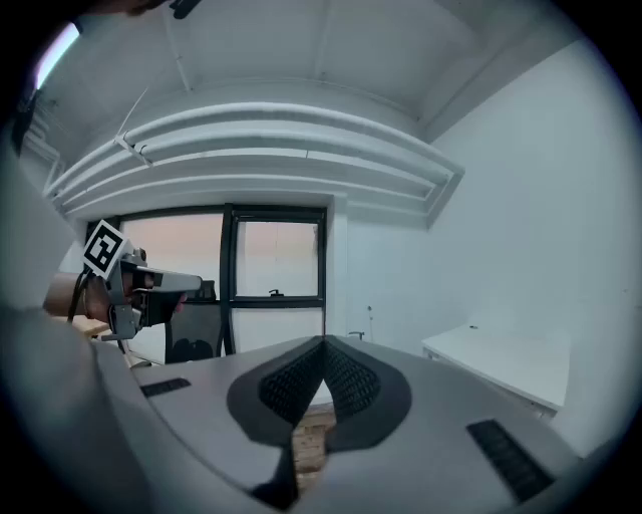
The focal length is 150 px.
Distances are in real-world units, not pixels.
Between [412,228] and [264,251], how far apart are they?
1479 millimetres

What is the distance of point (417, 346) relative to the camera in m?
1.344

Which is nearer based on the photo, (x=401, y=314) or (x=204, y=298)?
(x=204, y=298)

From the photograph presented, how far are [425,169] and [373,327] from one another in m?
1.455

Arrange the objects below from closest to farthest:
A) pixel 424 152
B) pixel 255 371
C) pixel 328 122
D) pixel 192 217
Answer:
pixel 255 371 → pixel 328 122 → pixel 424 152 → pixel 192 217

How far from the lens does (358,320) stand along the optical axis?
122.0 centimetres

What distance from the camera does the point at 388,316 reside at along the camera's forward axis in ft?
4.198

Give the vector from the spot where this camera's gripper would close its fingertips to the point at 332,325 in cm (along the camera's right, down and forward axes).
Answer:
(8.1, 48.5, 107.3)

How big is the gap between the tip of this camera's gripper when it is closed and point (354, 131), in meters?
1.059

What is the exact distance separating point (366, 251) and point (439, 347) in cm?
87.7

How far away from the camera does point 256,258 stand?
4.475 feet

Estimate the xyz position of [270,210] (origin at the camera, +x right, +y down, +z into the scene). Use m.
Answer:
(-0.491, -0.459, 1.322)

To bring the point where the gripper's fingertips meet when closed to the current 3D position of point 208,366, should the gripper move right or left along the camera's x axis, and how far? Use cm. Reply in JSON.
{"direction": "left", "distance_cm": 4.9}

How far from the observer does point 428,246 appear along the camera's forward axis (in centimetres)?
139.7

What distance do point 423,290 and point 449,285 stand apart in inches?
11.15

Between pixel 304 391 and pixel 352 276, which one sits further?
pixel 352 276

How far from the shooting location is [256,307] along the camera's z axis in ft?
4.236

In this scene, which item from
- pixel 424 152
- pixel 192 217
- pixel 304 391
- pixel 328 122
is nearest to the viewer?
pixel 304 391

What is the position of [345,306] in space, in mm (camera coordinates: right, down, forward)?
(174, 368, 1157)

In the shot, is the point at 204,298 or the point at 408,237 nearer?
the point at 204,298

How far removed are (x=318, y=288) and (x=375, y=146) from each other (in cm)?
128.0

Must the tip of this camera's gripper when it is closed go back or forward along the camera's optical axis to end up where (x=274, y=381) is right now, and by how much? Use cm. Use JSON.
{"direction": "back", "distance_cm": 4.7}

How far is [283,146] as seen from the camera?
85.9 cm

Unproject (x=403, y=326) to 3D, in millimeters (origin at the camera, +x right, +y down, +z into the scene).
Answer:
(783, 652, 1311)

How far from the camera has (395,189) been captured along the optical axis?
4.467ft

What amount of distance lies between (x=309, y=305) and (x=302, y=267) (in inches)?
14.58

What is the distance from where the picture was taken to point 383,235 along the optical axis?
4.283 feet
